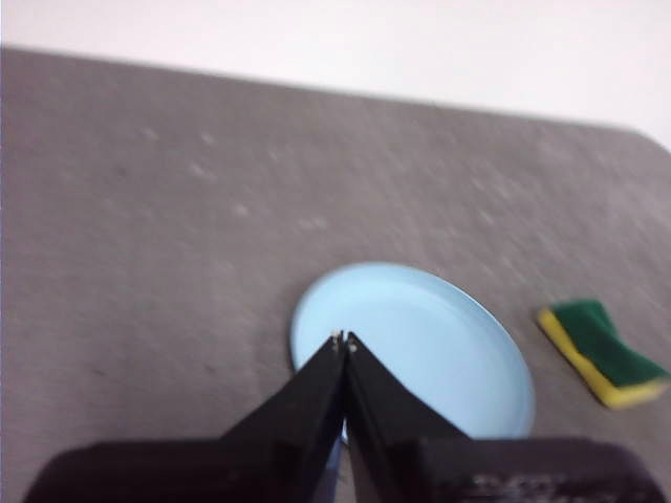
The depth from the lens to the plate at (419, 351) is 0.414 m.
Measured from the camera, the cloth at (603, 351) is 0.439 m away.
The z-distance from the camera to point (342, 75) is 0.782 m.
